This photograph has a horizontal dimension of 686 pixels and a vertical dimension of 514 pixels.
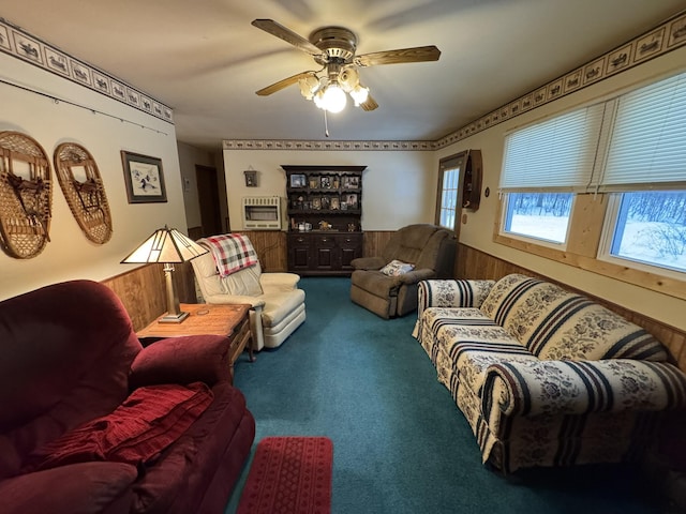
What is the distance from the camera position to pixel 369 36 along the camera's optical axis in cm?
153

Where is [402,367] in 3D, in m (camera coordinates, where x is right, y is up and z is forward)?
(0.50, -0.93, 2.33)

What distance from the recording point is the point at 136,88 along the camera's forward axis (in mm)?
2277

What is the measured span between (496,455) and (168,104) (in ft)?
12.1

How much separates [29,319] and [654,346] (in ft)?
9.26

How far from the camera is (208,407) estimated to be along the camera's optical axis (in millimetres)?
1311

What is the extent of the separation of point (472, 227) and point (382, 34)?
2511 mm

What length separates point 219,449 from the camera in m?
1.19

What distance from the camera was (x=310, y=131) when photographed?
3.93 meters

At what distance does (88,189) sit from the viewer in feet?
5.95

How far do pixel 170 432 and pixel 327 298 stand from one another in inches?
110

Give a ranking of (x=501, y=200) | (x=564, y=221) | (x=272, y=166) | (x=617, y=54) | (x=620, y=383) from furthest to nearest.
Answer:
(x=272, y=166), (x=501, y=200), (x=564, y=221), (x=617, y=54), (x=620, y=383)

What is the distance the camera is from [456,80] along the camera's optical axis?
6.96 ft

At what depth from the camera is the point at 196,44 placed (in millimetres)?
1592

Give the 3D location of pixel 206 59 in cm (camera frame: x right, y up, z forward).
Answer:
(-87, 125, 177)

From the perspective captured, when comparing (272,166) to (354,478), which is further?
(272,166)

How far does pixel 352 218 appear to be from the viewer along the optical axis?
4.96m

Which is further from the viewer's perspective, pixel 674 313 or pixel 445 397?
pixel 445 397

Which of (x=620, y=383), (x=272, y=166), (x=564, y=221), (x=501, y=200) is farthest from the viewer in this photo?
(x=272, y=166)

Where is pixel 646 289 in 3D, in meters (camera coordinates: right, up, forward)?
(1.63, -0.18, 1.50)

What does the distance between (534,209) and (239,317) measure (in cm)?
261

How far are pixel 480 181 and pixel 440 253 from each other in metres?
0.93
